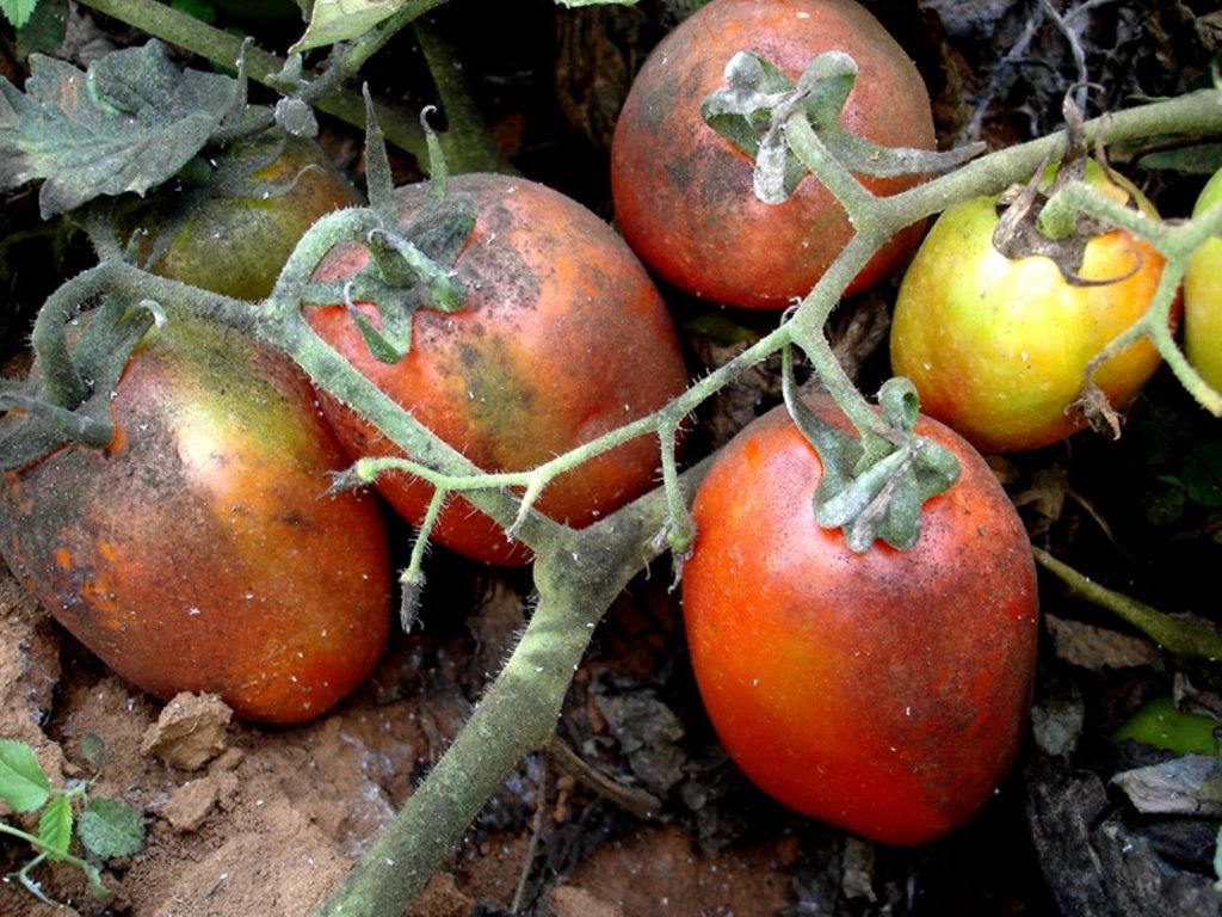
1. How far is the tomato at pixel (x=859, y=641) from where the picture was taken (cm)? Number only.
30.4
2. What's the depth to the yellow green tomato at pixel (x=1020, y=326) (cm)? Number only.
31.1
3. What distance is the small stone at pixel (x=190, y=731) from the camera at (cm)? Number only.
33.9
